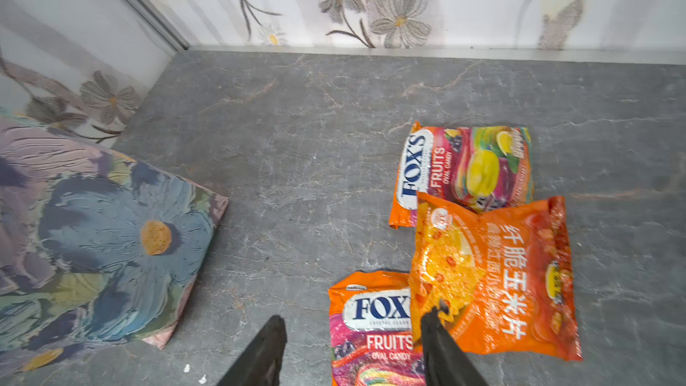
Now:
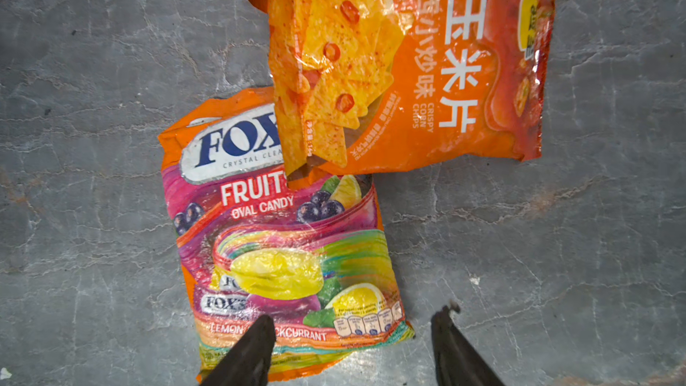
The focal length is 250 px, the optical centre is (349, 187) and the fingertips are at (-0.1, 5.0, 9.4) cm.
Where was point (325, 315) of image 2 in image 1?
out of view
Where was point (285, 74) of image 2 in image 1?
[414, 284]
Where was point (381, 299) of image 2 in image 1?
out of view
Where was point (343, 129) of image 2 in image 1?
[444, 321]
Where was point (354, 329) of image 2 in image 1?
out of view
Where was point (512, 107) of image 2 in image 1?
[550, 329]
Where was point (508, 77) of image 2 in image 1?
[544, 311]
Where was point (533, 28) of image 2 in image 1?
[558, 286]
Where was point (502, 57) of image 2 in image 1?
[538, 302]
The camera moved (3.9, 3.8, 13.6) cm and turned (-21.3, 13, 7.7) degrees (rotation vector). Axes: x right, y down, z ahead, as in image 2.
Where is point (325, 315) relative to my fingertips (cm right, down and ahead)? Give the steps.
In image 1: out of view, so can't triangulate
Depth by eye ≈ 13.7 cm
Right of the camera ≈ -1.4 cm
Down from the camera ≈ 6.6 cm
From the fingertips = (right, down, depth) - fingertips = (-1.4, 6.6, 13.7) - (-0.1, 5.0, 9.4) = (-1.3, 1.6, 4.3) cm
If I closed now, would that point be between the fingertips? no
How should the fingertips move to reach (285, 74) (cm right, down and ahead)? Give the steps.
In image 1: (414, 284)
Lens distortion: small, but non-square pixels can throw off triangulation
Depth by eye ≈ 10.9 cm
Right of the camera ≈ -2.8 cm
Down from the camera ≈ -4.6 cm
From the fingertips = (right, down, depth) - fingertips = (-2.8, -4.6, 10.9) - (-0.1, 5.0, 9.4) = (-2.7, -9.6, 1.5) cm
If I closed now, would that point be between the fingertips? no
